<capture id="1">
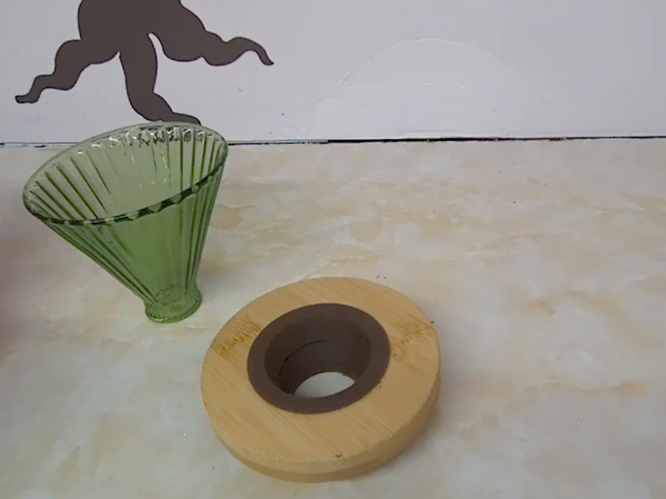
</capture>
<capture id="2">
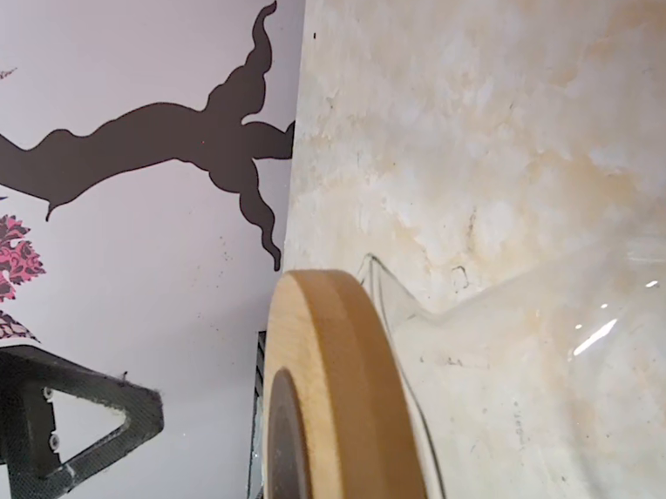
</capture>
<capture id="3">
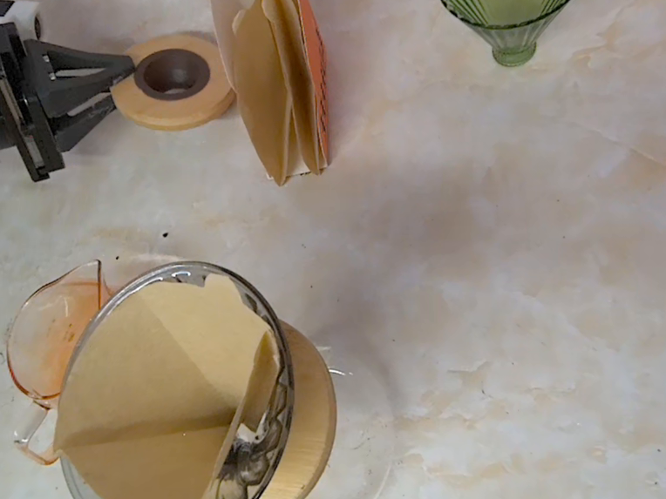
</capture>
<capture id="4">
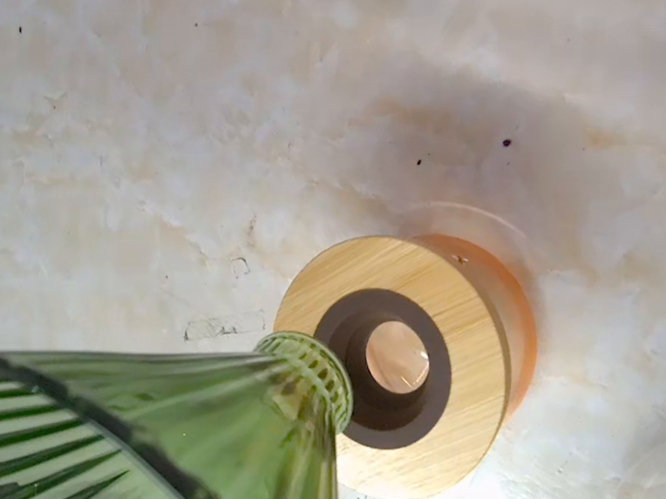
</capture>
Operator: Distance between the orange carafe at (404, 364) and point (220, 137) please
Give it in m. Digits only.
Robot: 0.208
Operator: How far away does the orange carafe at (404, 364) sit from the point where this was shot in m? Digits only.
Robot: 0.244
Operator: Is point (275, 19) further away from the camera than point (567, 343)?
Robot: Yes
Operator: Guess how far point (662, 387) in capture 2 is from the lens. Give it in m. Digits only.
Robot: 0.183
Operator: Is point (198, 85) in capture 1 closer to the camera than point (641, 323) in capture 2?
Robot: No
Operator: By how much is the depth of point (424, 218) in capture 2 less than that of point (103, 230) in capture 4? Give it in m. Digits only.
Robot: 0.117
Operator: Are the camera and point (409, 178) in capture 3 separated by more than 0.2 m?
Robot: Yes
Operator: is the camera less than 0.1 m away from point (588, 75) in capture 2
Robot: No
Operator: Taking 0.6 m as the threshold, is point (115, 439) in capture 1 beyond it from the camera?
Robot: No
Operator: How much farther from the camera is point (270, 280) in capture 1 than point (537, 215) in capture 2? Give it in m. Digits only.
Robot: 0.099
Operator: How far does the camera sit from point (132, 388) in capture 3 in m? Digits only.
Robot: 0.262
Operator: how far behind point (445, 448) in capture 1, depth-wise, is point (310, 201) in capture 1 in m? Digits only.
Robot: 0.166
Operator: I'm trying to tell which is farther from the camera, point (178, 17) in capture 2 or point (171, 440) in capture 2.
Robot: point (171, 440) in capture 2
